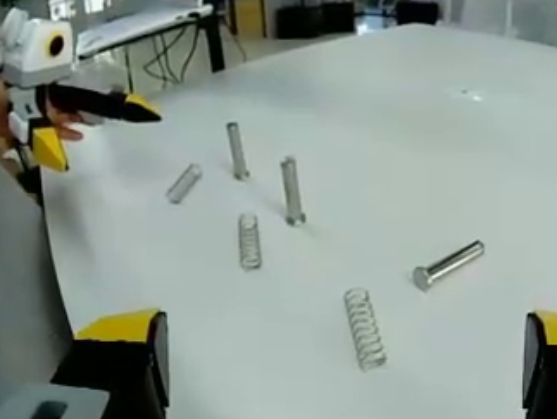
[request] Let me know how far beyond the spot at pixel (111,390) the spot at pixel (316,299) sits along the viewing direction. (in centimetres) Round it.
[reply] by 16 centimetres
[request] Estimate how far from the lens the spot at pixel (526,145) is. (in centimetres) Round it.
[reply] Around 36 centimetres.
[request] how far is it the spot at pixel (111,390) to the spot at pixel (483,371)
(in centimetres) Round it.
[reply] Roughly 19 centimetres.
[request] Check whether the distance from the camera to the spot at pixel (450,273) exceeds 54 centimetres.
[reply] no
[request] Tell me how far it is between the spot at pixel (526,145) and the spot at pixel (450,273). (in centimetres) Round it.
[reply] roughly 24 centimetres
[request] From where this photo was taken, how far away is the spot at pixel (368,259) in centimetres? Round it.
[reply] I'd say 26 centimetres.
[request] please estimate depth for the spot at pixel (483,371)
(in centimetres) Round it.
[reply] Its depth is about 17 centimetres.
